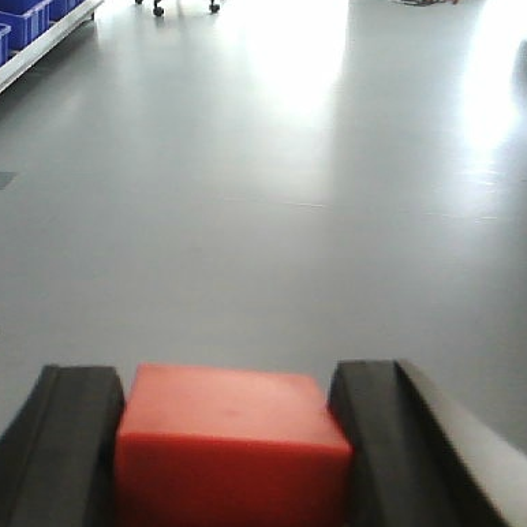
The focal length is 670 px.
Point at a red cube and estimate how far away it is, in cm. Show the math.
Pixel: (234, 458)
Edges: (115, 469), (347, 469)
Size in pixels = 347 - 115 = 232 px
True size ≈ 3.3 cm
Distance = focal length × true size / size in pixels = 670 × 3.3 / 232 = 9.5 cm
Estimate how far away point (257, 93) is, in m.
3.02
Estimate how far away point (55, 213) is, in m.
2.18
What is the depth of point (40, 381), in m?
0.12
